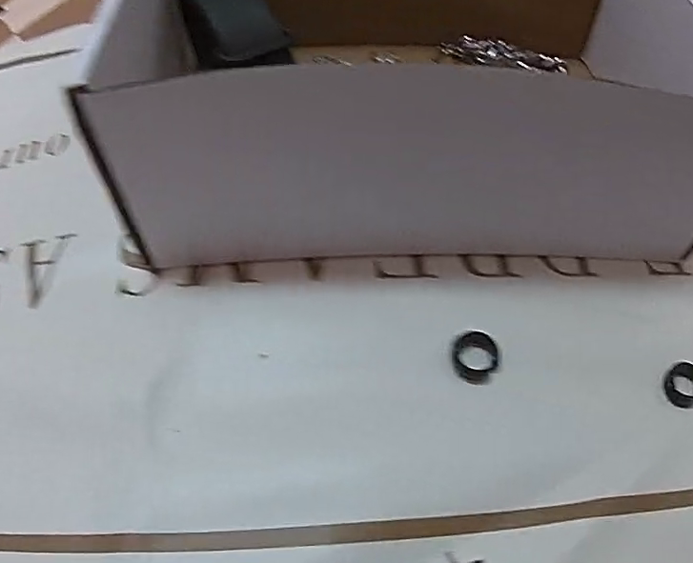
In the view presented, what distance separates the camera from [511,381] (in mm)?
156

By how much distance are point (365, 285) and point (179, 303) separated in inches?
2.16

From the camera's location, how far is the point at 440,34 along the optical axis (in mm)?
238

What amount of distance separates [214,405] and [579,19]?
0.719 feet

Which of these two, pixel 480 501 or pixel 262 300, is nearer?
pixel 480 501

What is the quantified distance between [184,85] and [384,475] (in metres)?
0.104

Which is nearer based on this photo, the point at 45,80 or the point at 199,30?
the point at 199,30

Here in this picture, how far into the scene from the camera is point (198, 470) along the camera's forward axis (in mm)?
141

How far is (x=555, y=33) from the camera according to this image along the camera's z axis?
0.235 metres

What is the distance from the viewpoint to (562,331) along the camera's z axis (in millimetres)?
165

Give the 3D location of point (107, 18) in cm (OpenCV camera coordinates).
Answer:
(-6.0, -7.2, 13.4)

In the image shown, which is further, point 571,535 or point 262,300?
point 262,300

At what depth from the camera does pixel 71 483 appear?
13.8 centimetres

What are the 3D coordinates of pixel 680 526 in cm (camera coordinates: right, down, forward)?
(9.4, 6.2, 13.3)

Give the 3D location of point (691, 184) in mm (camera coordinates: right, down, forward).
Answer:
(99, -34, 148)

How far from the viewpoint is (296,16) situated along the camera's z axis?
8.96 inches

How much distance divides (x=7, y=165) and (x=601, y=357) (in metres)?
0.229

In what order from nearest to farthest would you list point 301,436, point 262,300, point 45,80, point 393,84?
point 393,84
point 301,436
point 262,300
point 45,80

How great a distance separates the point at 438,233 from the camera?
17.0 centimetres

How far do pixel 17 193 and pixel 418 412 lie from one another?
168mm

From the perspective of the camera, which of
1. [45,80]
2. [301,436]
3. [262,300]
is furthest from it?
[45,80]

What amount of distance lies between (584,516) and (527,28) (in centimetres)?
20.1

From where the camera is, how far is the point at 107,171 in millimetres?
139
